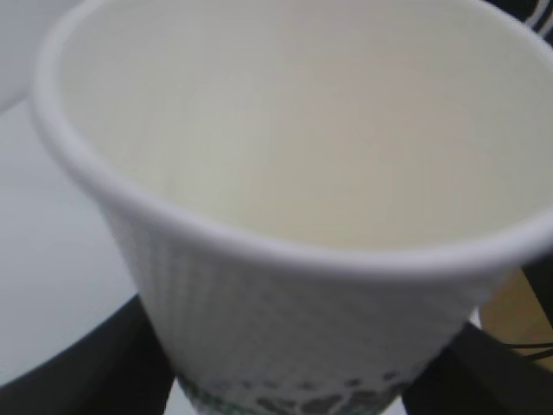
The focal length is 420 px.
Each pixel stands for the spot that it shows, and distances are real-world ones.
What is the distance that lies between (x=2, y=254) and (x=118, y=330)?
1.148 ft

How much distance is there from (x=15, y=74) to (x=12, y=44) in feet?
0.133

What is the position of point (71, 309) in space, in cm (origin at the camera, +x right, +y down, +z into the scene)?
(-15.6, 8.8, 32.6)

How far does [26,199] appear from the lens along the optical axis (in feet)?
1.407

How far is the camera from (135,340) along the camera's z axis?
0.083 m

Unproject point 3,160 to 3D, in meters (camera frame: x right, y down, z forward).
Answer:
(-0.306, -0.037, 0.480)

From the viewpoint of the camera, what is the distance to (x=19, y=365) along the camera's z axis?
286mm

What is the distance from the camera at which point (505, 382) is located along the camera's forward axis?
0.070 metres

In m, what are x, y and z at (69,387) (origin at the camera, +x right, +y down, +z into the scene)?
(-0.032, 0.030, 0.067)

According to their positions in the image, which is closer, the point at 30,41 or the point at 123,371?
the point at 123,371

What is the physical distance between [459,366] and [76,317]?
1.021ft

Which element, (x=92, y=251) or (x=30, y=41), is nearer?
(x=92, y=251)

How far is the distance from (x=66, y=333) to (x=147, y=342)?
0.864 feet

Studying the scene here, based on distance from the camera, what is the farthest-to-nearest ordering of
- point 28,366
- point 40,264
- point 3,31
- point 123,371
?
point 3,31, point 40,264, point 28,366, point 123,371

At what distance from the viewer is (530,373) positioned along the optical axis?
0.070 metres

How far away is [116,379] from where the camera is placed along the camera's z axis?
7.6 cm

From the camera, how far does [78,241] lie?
1.267 ft

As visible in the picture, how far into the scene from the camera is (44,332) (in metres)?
0.309

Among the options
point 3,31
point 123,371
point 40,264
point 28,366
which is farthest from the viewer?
point 3,31

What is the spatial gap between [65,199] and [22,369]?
192mm

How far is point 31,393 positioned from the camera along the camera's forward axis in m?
0.065

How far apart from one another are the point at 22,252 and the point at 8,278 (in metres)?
0.031

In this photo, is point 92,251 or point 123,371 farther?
point 92,251
